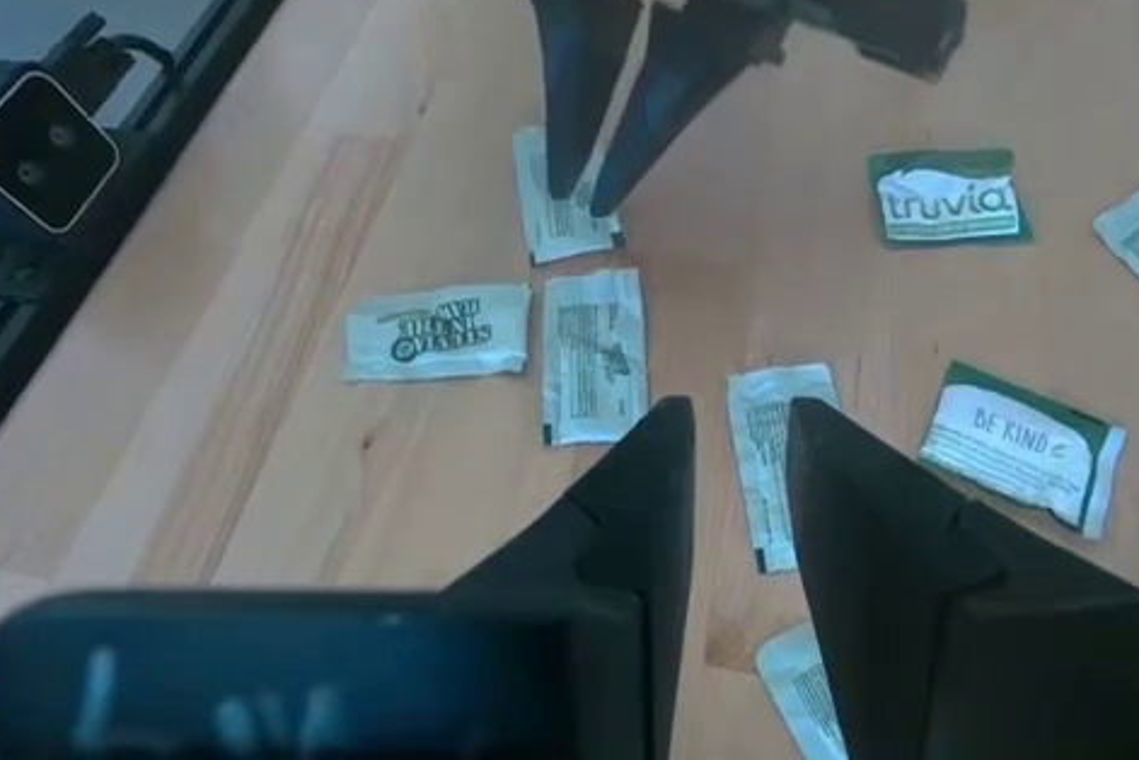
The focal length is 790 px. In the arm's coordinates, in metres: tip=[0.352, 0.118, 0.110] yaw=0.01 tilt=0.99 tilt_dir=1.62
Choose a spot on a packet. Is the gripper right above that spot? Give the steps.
Packet: pixel (552, 226)
Where the gripper would land: (729, 658)
Gap right in the image: about -0.058 m
Gap up in the image: about 0.144 m
Image right, in the arm's axes = (cos(yaw), sin(yaw)) = (cos(0.01), sin(0.01)) = (1.000, 0.010)
Image up, in the arm's axes = (-sin(yaw), cos(yaw)) = (-0.010, 1.000)
Move = gap right * image right + gap up * image up = -0.058 * (1.000, 0.010) + 0.144 * (-0.010, 1.000) = (-0.059, 0.143) m
New position = tip + move = (0.352, 0.118) + (-0.059, 0.143) = (0.293, 0.261) m
Length of the move = sqrt((-0.059)^2 + 0.143^2) = 0.155 m
Lined up (within 0.02 m)? 0.155 >= 0.02, so no
